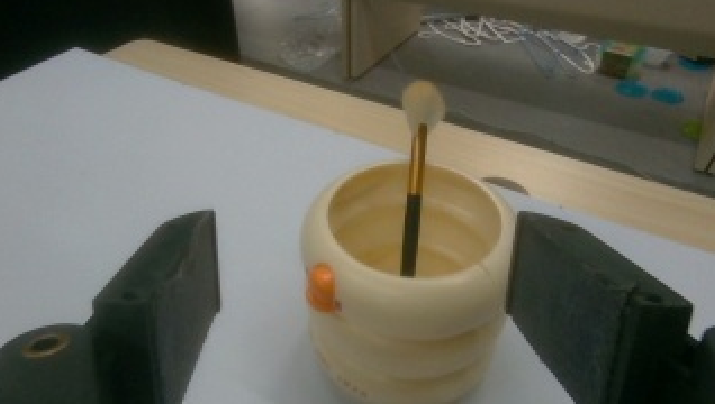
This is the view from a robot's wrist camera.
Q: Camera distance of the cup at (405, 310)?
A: 19.8 cm.
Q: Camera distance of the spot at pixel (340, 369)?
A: 24.6 cm.
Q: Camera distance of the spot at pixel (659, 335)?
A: 7.1 cm.
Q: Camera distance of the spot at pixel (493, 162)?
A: 46.4 cm.
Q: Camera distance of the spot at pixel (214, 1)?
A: 135.6 cm.
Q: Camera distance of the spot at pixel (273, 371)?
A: 27.3 cm.
